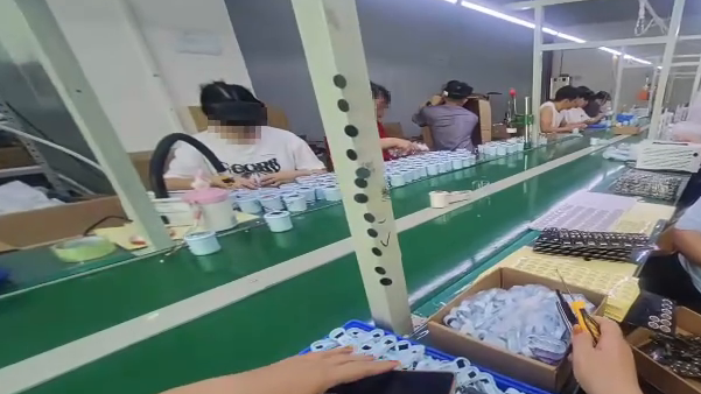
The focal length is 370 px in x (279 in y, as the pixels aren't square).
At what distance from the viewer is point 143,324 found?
77.6 centimetres

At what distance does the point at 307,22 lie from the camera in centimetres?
38.9

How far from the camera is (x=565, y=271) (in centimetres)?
57.4

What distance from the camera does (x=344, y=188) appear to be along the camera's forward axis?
0.455m

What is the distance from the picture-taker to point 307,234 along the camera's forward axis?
1.248 meters

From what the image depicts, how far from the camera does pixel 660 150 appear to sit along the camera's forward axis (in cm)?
131.7

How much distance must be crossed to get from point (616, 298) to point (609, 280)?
0.188ft

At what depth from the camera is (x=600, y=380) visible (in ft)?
0.901

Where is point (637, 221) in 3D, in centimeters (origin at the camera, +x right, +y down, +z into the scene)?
(75.5, 8.0, 81.8)

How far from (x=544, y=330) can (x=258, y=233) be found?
1.340 m

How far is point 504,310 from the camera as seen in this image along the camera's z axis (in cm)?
46.4

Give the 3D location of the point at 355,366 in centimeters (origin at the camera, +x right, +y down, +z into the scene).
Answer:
(0.3, 22.1, 37.9)

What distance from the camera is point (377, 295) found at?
1.652 ft

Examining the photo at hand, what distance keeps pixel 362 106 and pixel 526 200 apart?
2.513 meters

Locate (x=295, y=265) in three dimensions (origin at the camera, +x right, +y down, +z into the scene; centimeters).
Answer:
(-9.5, 17.5, 79.4)
